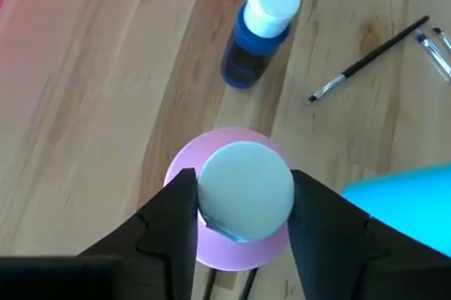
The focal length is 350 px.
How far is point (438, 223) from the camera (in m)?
0.16
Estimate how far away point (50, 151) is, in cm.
24.9
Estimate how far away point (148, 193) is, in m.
0.25
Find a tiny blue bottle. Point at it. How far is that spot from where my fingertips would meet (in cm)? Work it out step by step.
Where the fingertips would meet: at (243, 193), depth ≈ 11.0 cm
Tiny blue bottle: at (254, 39), depth ≈ 20.3 cm
Ahead = object depth − fingertip depth = 20.3 − 11.0 = 9.3 cm
Right of the fingertips ≈ 1.5 cm
Down from the fingertips ≈ -7.4 cm
Total distance = √(ahead² + right² + down²) = √(9.3² + 1.5² + (-7.4)²) = 12.0 cm
